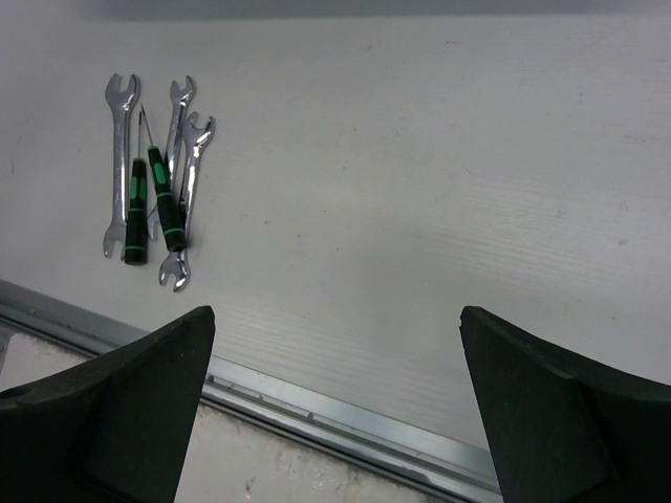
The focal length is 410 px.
The z-distance from the camera to the metal rail at column 346, row 414 is 289 mm.
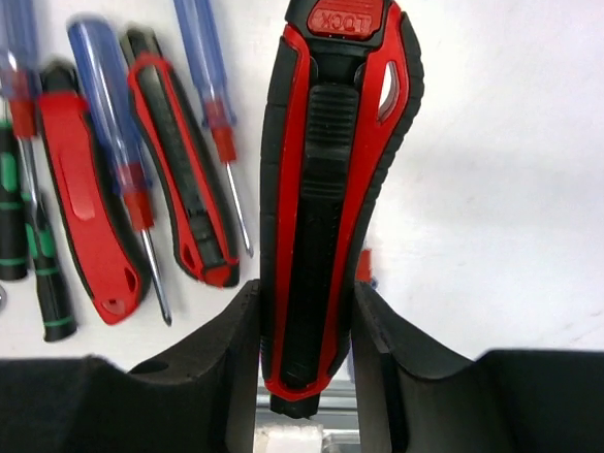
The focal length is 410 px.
The z-distance from the camera to the red-and-black utility knife at column 331, row 133 is 103 mm.
